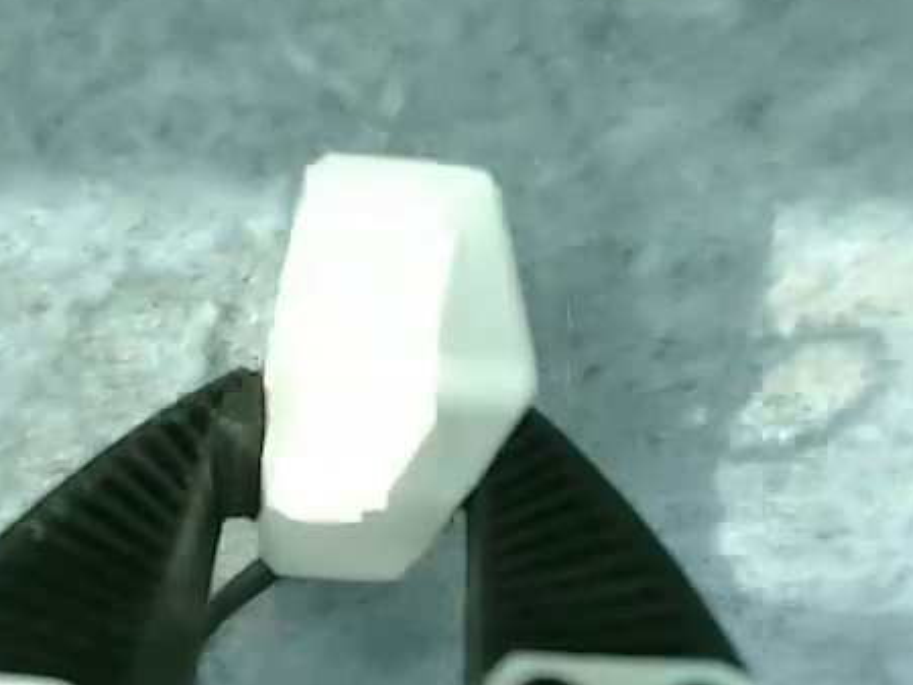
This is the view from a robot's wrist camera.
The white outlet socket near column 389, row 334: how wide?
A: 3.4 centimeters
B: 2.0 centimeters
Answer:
A: 3.4 centimeters
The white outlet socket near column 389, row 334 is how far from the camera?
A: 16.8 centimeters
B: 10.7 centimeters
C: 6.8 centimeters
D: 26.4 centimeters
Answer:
B: 10.7 centimeters
